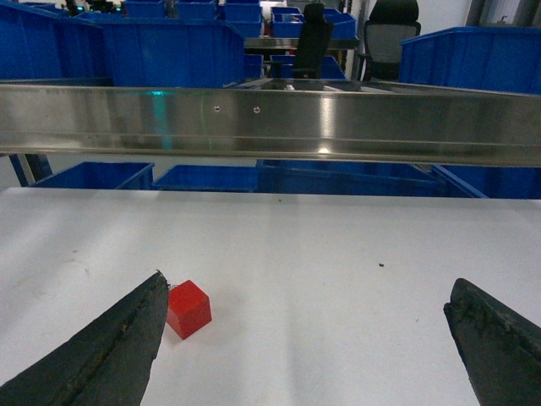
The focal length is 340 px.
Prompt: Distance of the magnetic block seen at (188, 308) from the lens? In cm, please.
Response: About 31.9 centimeters from the camera.

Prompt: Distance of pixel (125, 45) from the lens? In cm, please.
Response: About 92.0 centimeters from the camera.

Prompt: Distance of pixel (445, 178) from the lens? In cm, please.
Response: About 88.0 centimeters from the camera.

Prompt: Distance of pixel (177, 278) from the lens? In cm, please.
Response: About 40.2 centimeters from the camera.

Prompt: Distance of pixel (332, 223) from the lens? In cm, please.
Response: About 51.6 centimeters from the camera.

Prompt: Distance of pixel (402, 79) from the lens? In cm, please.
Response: About 130.7 centimeters from the camera.

